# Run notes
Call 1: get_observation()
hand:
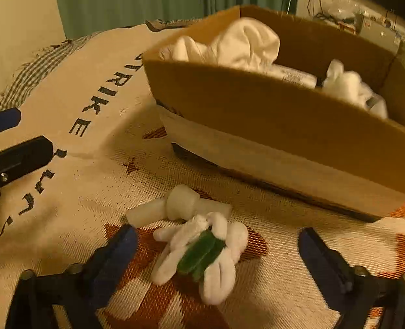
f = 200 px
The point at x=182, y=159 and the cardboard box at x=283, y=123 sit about 11.8 cm from each other.
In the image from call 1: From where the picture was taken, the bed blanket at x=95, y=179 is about 20.1 cm away.
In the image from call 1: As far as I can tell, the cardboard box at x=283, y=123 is 10.0 cm from the camera.
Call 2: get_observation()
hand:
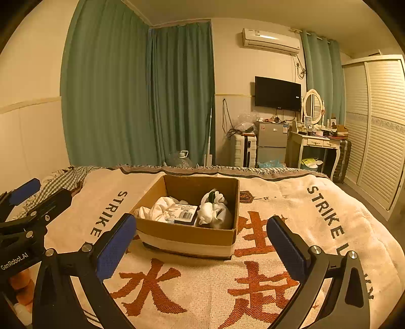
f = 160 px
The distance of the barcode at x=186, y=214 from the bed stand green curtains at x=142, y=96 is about 194.2 cm.
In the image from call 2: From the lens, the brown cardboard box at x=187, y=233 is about 26.8 cm away.
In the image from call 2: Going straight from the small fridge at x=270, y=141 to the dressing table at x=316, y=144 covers 66.5 cm.
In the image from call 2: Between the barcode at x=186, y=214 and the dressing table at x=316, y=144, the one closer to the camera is the barcode.
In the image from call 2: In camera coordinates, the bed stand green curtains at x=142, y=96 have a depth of 179.2 cm.
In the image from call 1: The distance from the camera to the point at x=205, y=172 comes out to 18.7 cm.
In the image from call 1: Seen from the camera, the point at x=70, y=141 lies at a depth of 25.6 cm.
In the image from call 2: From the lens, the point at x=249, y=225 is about 39.5 cm away.
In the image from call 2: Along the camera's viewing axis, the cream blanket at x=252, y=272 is 25.7 cm out.
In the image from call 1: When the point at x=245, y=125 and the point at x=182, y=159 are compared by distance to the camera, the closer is the point at x=245, y=125.
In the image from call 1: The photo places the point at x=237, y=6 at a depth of 19.4 cm.
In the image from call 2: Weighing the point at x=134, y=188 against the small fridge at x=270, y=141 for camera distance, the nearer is the point at x=134, y=188.
